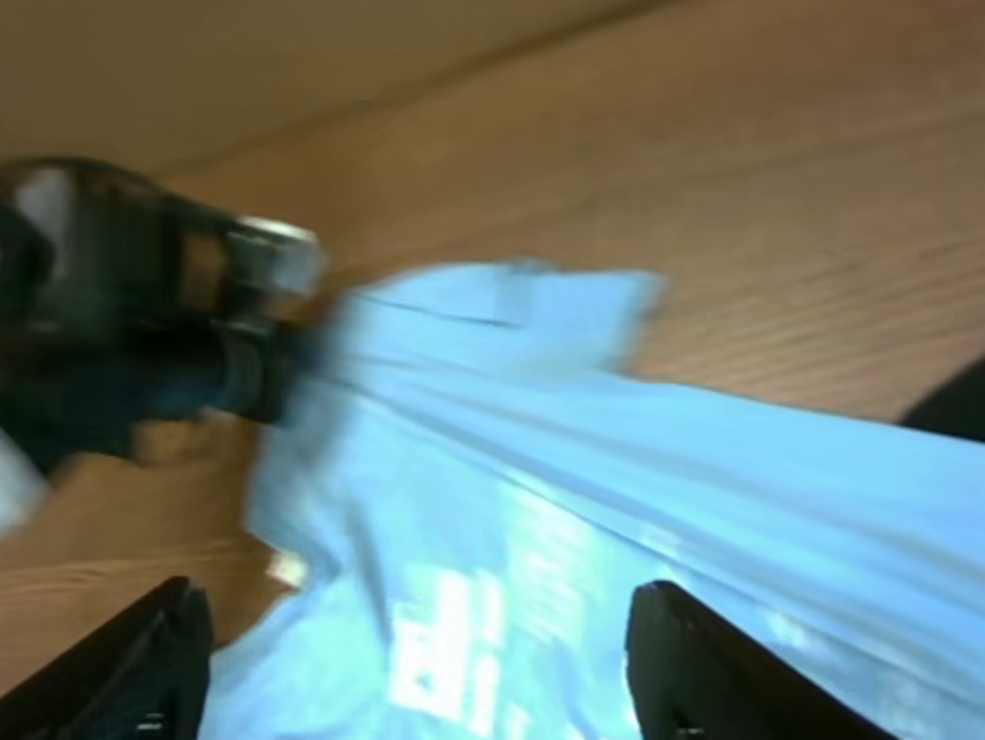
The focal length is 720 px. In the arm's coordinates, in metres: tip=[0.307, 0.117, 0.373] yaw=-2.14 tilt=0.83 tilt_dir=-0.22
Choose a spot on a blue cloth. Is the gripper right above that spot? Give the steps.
Blue cloth: pixel (494, 481)
Where the gripper would land: (640, 610)
Error right in the picture ≈ -0.091 m
Error up in the picture ≈ 0.084 m
Picture right, in the arm's axes = (cos(yaw), sin(yaw)) = (cos(-2.14), sin(-2.14)) = (-0.539, -0.842)
Picture up, in the arm's axes = (-sin(yaw), cos(yaw)) = (0.842, -0.539)
Move = error right × picture right + error up × picture up = -0.091 × (-0.539, -0.842) + 0.084 × (0.842, -0.539) = (0.120, 0.031) m
New position = tip + move = (0.307, 0.117) + (0.120, 0.031) = (0.427, 0.148) m
Distance to move = √(0.120² + 0.031²) = 0.124 m
Lined up (within 0.02 m)? 0.124 ≥ 0.02, so no
